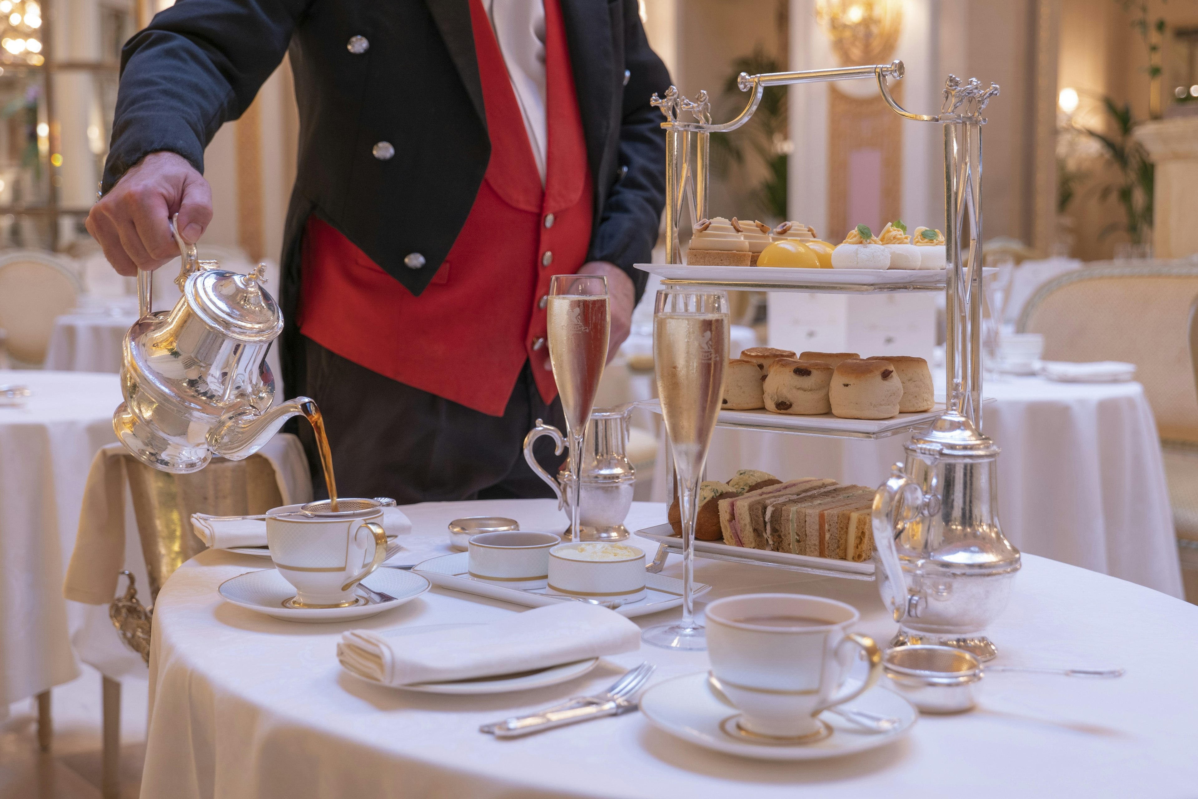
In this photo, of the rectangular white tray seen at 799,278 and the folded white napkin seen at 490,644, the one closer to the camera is the folded white napkin.
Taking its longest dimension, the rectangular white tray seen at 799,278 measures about 10.0 inches.
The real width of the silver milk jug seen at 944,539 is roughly 3.4 inches.
